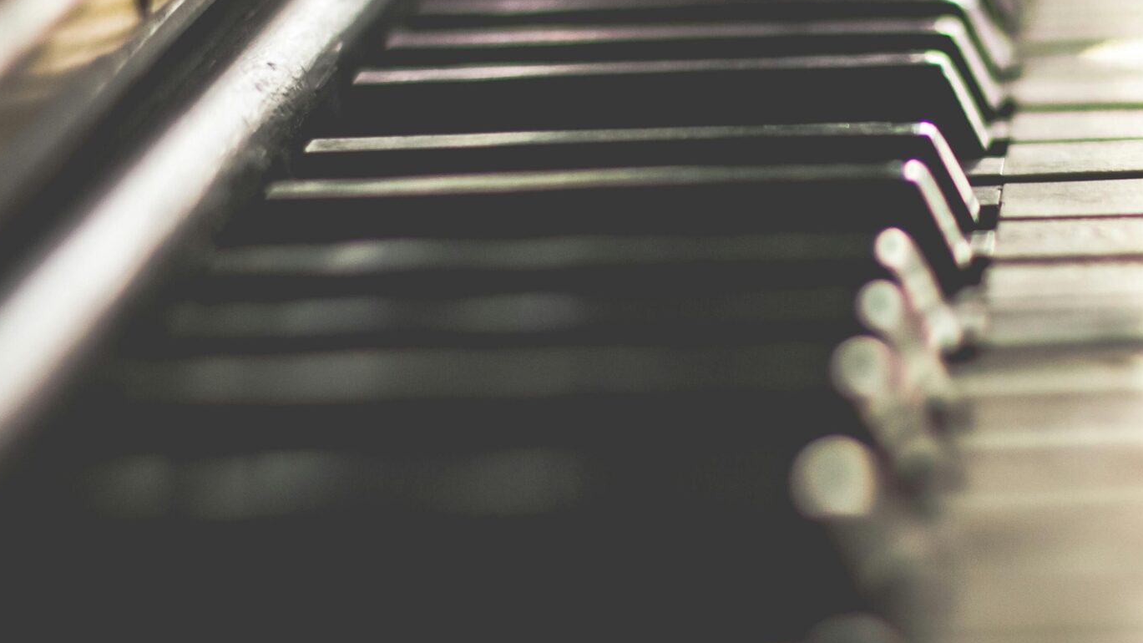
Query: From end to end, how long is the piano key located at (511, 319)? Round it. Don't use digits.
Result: nine centimetres
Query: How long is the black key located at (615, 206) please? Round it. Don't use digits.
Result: nine centimetres
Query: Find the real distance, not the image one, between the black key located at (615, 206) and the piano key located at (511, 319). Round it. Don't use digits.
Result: three centimetres
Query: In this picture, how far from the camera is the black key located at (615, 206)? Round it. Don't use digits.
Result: thirty-three centimetres
